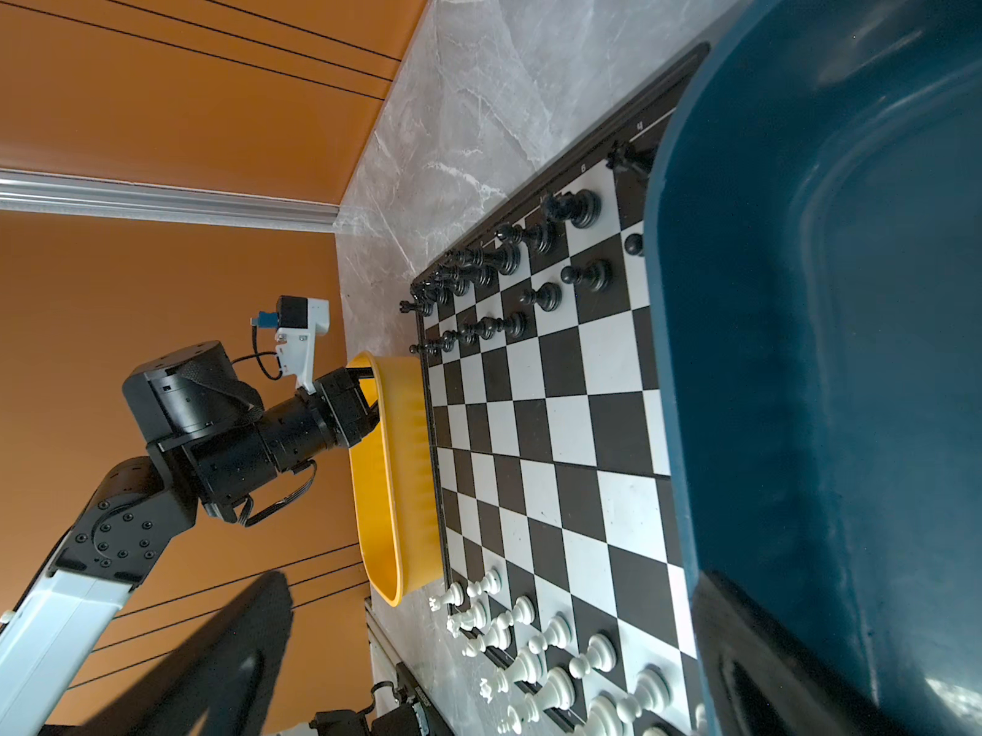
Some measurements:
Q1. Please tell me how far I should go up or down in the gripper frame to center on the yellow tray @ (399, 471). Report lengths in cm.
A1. Go 18.4 centimetres down.

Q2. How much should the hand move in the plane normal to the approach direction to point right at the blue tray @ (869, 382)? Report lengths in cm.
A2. Go 12.4 centimetres to the right and 2.0 centimetres up.

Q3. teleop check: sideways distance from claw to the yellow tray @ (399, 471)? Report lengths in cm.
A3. Maybe 8.3 centimetres to the left.

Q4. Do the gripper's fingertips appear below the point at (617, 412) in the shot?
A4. Yes.

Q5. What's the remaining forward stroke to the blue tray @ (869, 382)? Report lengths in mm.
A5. 52 millimetres from the fingertips.

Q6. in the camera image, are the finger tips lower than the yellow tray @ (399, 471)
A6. Yes.

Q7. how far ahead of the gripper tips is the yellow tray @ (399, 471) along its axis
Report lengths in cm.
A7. It's 24.7 centimetres.

